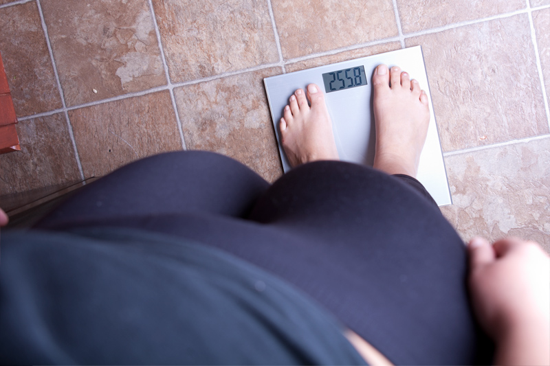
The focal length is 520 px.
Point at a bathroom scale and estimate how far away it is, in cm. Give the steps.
Location: (359, 110)
Edge pixels: (266, 77), (442, 154)
Size in pixels = √((442 − 266)² + (154 − 77)²) = 192 px
Actual size ≈ 36.0 cm
Depth = focal length × actual size / size in pixels = 520 × 36.0 / 192 = 97.5 cm
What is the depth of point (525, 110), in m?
0.941
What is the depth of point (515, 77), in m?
0.932
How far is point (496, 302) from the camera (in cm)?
51.7
